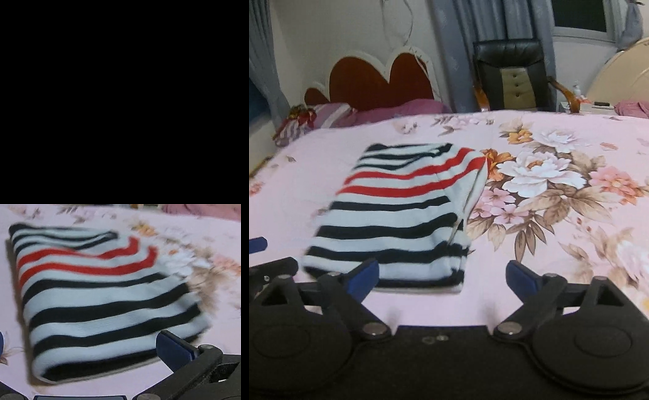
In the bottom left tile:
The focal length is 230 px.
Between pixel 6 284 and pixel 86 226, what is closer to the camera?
pixel 6 284

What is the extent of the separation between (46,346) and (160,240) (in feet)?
1.35

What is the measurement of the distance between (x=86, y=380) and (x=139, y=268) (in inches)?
7.20

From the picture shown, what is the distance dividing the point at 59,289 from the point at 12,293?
0.284 ft

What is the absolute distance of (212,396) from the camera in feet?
0.22

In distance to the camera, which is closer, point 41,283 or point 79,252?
point 41,283

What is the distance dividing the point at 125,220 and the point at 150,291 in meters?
0.34

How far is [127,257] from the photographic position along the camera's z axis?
1.185ft

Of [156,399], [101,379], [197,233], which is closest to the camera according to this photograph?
[156,399]

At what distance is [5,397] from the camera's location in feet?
0.20

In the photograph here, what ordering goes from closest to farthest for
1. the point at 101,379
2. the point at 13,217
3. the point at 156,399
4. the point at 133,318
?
1. the point at 156,399
2. the point at 101,379
3. the point at 133,318
4. the point at 13,217

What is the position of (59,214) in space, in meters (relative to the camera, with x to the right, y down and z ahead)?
(-0.145, -0.211, 0.527)

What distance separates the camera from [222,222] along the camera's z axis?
758 millimetres

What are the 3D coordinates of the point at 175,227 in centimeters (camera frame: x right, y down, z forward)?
(15.6, -20.1, 61.7)

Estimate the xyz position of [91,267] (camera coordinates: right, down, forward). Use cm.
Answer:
(-3.8, -4.6, 31.6)

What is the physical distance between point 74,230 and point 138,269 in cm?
14.9

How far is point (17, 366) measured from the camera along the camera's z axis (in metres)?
0.22

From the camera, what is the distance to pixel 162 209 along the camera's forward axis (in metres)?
1.88

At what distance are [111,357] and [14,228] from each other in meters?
0.30

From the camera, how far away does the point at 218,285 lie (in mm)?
438

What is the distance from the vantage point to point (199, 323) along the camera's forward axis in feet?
0.94

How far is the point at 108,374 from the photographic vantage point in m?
0.24
